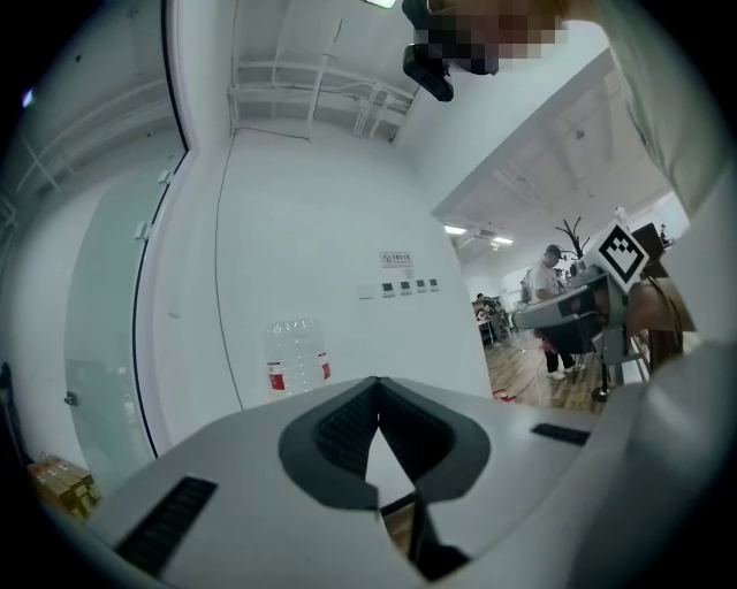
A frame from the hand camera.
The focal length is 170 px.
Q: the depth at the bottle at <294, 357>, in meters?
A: 0.581 meters.
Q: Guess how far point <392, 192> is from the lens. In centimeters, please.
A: 141.4 centimeters.
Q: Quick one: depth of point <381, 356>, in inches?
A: 38.0 inches.
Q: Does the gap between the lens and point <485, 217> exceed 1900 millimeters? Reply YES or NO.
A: YES.
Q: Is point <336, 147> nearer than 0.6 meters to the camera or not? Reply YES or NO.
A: NO.
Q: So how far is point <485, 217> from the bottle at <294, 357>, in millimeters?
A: 5486 millimeters.
